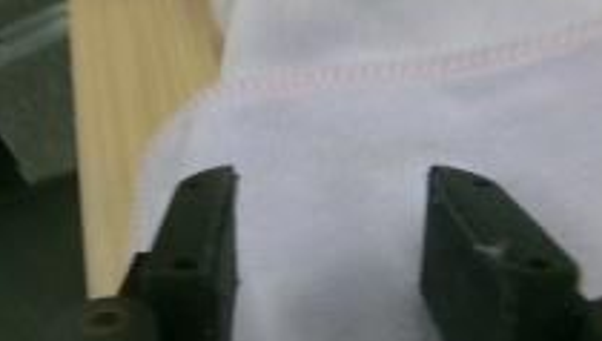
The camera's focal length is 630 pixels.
the point at (362, 282) depth from viewpoint: 0.130 meters
farther object (the point at (505, 282) | the point at (414, 107)): the point at (414, 107)
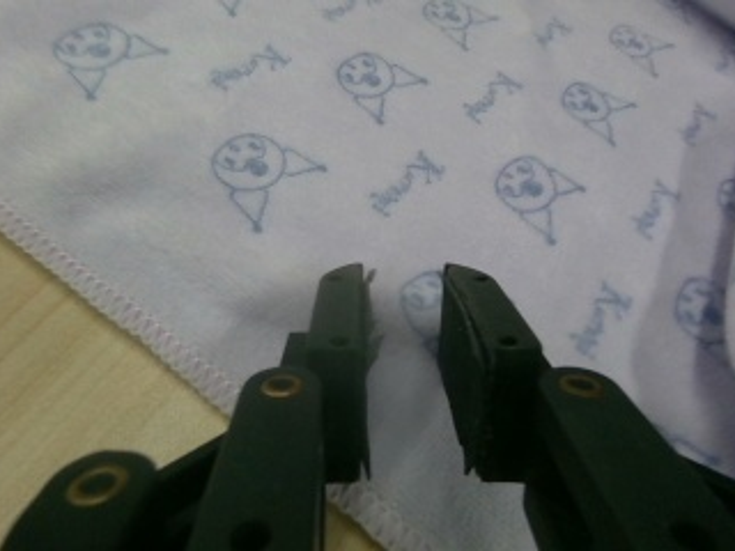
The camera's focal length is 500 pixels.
the point at (228, 193) depth from viewpoint: 0.120 meters
farther object (the point at (336, 33) | the point at (86, 47)): the point at (336, 33)
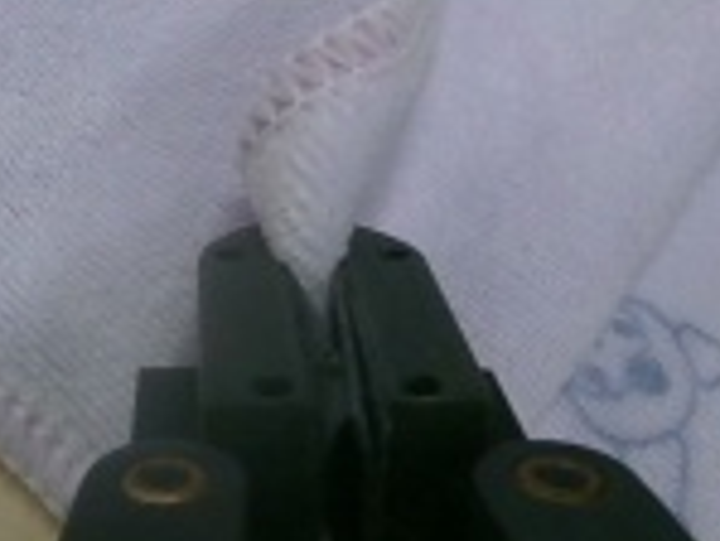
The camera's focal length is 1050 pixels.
the point at (500, 253) depth from viewpoint: 0.152 meters
farther object (the point at (475, 330) | the point at (567, 103)): the point at (567, 103)
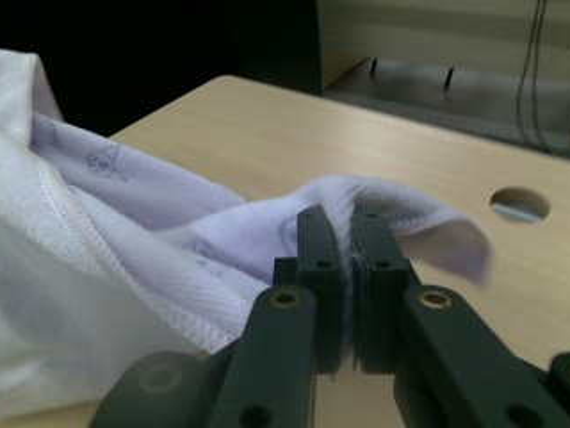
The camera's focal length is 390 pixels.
the point at (296, 115) depth from viewpoint: 0.551 meters
farther object (the point at (542, 56) | the point at (146, 371)): the point at (542, 56)
